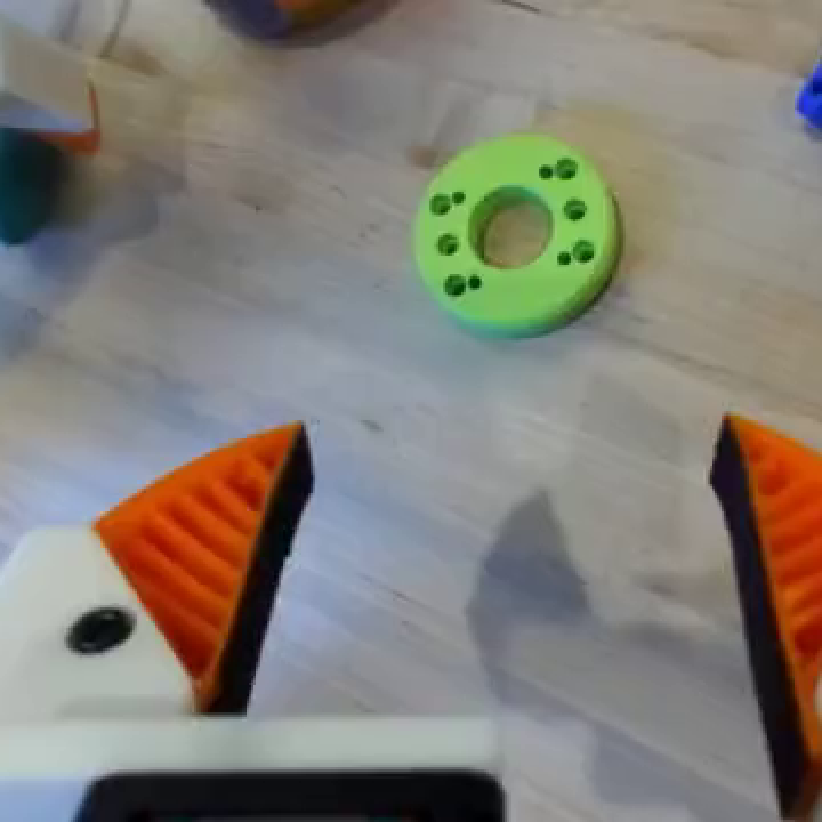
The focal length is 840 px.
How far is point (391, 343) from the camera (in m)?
0.388
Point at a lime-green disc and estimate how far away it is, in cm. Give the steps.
Position in the image: (521, 300)
Edges: (416, 235), (619, 235)
Apparent size = 619 − 416 = 203 px
Real size ≈ 8.9 cm
Distance from the camera = focal length × real size ÷ apparent size = 840 × 8.9 ÷ 203 = 36.8 cm
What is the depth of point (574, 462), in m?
0.360
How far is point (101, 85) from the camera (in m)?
0.451
